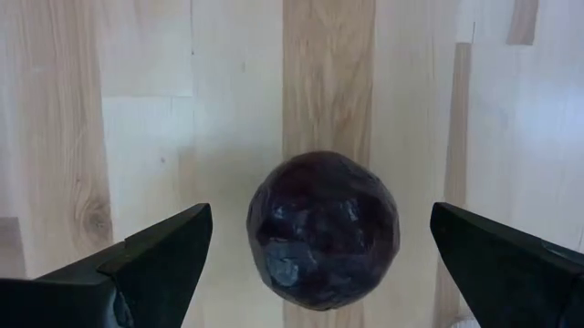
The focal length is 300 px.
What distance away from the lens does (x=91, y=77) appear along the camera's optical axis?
0.14 m

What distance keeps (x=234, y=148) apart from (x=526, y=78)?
0.16 metres

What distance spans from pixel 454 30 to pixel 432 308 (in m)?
0.15

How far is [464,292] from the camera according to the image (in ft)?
0.30

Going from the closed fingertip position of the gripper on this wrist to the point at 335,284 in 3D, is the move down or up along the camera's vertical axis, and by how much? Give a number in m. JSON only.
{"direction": "down", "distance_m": 0.024}

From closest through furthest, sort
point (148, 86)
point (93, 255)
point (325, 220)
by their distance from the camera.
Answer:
point (93, 255) < point (325, 220) < point (148, 86)

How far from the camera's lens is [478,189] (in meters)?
0.16

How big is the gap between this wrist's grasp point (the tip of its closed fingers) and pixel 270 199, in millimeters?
21

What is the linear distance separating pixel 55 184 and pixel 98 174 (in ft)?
0.07

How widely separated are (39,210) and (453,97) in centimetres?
21.8

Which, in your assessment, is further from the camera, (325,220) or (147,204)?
(147,204)

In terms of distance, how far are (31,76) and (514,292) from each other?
0.657 ft

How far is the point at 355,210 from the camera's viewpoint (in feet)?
0.35

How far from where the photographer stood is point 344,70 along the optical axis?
0.15 m

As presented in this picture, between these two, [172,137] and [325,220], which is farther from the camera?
[172,137]

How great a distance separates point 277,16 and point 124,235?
5.25 inches

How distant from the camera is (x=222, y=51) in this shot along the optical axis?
14.2cm

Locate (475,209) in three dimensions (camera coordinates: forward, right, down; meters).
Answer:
(0.165, 0.102, 0.024)

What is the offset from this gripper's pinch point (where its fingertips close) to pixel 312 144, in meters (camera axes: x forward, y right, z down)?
(0.042, -0.001, -0.031)

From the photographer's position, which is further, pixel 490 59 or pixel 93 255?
pixel 490 59

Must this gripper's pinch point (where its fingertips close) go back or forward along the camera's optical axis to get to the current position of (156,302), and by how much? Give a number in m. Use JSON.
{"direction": "back", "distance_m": 0.037}

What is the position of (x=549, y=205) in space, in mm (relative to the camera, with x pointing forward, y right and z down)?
(169, 147, 22)

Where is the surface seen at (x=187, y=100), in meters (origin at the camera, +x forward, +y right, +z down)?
(0.143, -0.052, -0.032)

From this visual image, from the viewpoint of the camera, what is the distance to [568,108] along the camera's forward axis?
16.2 centimetres

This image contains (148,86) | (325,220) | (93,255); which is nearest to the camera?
(93,255)

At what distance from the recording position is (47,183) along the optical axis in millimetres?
143

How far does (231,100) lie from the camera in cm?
14.5
